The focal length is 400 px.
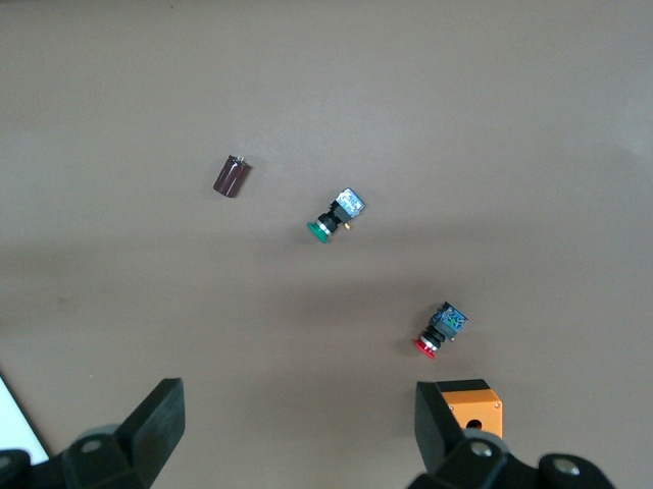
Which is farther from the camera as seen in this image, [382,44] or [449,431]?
[382,44]

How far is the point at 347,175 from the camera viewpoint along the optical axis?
547 mm

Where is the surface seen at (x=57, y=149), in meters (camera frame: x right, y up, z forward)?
(-0.381, 0.136, 0.549)

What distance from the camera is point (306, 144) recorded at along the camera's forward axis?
0.541 m

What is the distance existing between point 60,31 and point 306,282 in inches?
18.73

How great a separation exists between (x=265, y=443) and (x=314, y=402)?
0.105m

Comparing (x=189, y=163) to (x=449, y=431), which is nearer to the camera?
(x=449, y=431)

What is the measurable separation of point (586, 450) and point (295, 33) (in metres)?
0.751

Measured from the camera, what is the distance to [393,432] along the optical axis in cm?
60.7

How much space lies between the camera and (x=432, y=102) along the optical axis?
1.738 feet

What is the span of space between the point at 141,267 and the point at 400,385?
0.422 meters

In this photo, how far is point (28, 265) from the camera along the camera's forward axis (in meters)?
0.576

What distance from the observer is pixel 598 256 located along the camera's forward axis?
1.833 feet

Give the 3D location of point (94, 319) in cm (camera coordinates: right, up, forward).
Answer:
(-35.2, -11.0, 58.7)

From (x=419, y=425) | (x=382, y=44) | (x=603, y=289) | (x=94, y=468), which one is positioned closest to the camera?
(x=94, y=468)

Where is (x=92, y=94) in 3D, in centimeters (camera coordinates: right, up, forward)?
(-32.5, 20.9, 53.7)

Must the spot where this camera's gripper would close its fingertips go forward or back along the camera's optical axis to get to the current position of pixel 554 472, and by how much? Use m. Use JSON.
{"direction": "back", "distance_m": 0.070}

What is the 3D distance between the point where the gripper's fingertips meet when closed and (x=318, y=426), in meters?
0.495

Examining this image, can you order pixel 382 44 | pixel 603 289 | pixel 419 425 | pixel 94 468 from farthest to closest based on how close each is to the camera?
pixel 603 289 > pixel 382 44 > pixel 419 425 > pixel 94 468

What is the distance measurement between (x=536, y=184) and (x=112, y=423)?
2.387 ft

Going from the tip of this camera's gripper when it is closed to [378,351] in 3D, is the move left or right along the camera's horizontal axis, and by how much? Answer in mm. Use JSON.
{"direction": "right", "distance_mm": 83}

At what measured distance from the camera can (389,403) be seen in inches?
23.60

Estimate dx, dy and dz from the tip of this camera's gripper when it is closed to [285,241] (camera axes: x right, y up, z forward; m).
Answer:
(-0.052, 0.066, 0.399)

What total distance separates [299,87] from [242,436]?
0.528 metres

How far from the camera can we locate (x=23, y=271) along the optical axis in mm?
578

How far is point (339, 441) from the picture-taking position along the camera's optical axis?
2.006ft

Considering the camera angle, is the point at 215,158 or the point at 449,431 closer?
the point at 449,431
